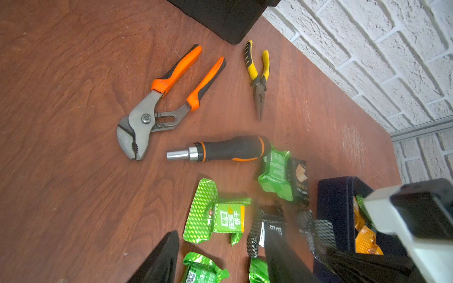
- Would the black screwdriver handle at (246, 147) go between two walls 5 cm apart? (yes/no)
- yes
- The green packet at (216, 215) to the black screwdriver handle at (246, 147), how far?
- approx 9.0 cm
